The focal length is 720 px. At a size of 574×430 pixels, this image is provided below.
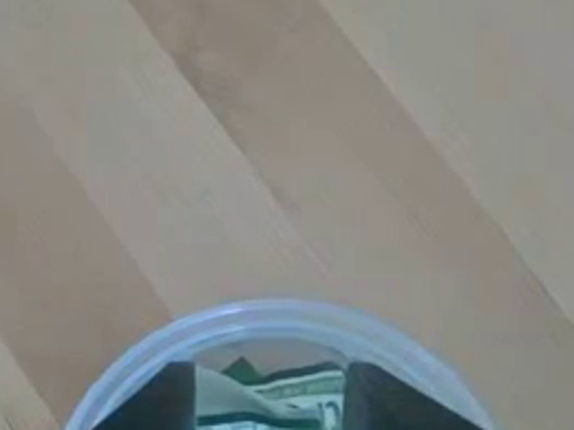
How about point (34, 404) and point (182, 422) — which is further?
point (34, 404)

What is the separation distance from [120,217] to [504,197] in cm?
11.4

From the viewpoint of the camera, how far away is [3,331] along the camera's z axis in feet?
0.675

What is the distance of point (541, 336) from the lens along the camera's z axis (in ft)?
0.701

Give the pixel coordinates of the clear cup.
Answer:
(146, 367)

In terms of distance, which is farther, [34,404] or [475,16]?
[475,16]

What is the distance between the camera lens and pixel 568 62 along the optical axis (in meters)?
0.232

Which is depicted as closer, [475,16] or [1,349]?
[1,349]

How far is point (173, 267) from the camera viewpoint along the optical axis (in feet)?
0.697

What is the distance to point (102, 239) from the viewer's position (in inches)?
8.40

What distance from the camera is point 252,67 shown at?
0.227 metres

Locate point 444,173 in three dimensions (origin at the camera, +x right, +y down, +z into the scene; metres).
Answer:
(0.046, -0.012, 0.223)

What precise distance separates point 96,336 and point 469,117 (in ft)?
0.424

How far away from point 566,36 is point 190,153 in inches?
4.64

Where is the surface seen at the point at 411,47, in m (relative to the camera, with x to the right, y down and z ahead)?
(0.037, -0.050, 0.231)

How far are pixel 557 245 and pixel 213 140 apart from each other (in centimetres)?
10.6

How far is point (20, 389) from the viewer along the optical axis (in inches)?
7.97

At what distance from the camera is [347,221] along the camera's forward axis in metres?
0.218
